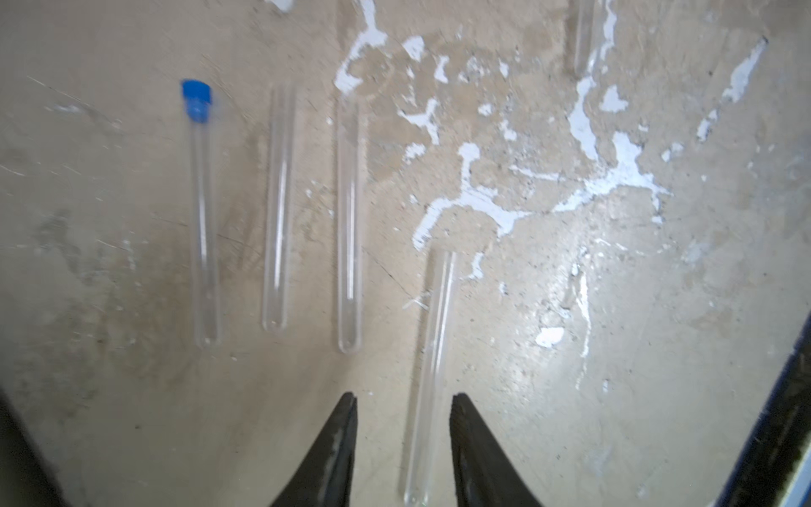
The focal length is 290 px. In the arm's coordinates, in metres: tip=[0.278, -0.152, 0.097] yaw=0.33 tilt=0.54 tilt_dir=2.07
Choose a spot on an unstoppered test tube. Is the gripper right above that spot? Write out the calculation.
Unstoppered test tube: at (432, 351)
Spot straight below the gripper: (417, 343)
Offset right in the picture: about 0.009 m
Offset up in the picture: about -0.004 m
Picture right, in the arm's axes = (cos(yaw), sin(yaw)) = (cos(0.33), sin(0.33)) = (0.946, 0.324)
Picture up, in the arm's axes = (-sin(yaw), cos(yaw)) = (-0.324, 0.946)
Move = offset right * picture right + offset up * picture up = 0.009 * (0.946, 0.324) + (-0.004) * (-0.324, 0.946) = (0.010, -0.001) m
Target = tip + move = (0.278, -0.152) + (0.010, -0.001) = (0.288, -0.153) m
Distance to move = sqrt(0.010^2 + (-0.001)^2) = 0.010 m
Lined up (within 0.02 m)? 0.010 < 0.02, so yes
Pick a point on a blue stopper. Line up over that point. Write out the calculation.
Blue stopper: at (195, 98)
Spot straight below the gripper: (417, 343)
Offset right in the picture: about -0.139 m
Offset up in the picture: about 0.146 m
Picture right, in the arm's axes = (cos(yaw), sin(yaw)) = (cos(0.33), sin(0.33)) = (0.946, 0.324)
Picture up, in the arm's axes = (-sin(yaw), cos(yaw)) = (-0.324, 0.946)
Move = offset right * picture right + offset up * picture up = -0.139 * (0.946, 0.324) + 0.146 * (-0.324, 0.946) = (-0.179, 0.093) m
Target = tip + move = (0.278, -0.152) + (-0.179, 0.093) = (0.099, -0.059) m
Distance to move = sqrt((-0.179)^2 + 0.093^2) = 0.202 m
Lined up before the move (within 0.02 m)? 0.202 >= 0.02, so no
